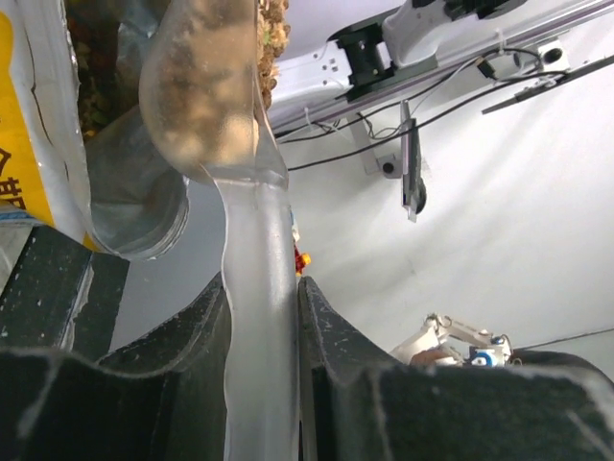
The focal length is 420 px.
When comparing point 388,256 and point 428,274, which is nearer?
point 388,256

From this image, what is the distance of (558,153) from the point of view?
1182mm

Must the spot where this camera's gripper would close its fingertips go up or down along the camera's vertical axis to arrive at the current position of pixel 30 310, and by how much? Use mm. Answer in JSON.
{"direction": "down", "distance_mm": 51}

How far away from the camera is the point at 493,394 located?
0.109ft

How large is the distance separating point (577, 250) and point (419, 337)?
0.881 metres

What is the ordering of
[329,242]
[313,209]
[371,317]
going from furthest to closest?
[371,317] → [329,242] → [313,209]

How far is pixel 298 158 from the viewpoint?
35.33 inches

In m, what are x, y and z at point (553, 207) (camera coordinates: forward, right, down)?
(1.367, 0.792, -0.073)

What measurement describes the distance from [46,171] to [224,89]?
0.093 meters

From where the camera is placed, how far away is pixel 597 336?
7.338 feet

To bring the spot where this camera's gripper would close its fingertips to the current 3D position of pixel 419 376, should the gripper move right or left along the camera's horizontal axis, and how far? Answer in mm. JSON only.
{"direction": "right", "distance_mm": 23}

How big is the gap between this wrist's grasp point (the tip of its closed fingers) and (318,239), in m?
1.216

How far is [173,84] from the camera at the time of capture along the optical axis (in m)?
0.126

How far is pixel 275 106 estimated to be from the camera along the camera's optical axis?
519 millimetres

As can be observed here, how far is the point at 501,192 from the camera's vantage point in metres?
1.287

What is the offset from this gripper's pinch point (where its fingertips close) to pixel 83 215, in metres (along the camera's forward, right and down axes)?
(0.021, -0.081, -0.025)

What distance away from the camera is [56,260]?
38.4 cm

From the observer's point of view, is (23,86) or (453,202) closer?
(23,86)

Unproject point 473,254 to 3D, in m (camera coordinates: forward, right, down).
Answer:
(1.529, 0.601, 0.085)

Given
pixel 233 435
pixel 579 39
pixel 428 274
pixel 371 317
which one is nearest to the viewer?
pixel 233 435

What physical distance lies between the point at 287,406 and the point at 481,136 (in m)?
1.134

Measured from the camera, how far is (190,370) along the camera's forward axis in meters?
0.071

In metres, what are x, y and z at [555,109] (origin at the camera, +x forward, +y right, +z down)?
(1.064, 0.623, -0.302)

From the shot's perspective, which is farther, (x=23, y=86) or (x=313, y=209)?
(x=313, y=209)

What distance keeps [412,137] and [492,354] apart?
0.497 meters

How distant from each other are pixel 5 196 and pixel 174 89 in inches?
3.95

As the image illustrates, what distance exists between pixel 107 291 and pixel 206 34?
0.377 m
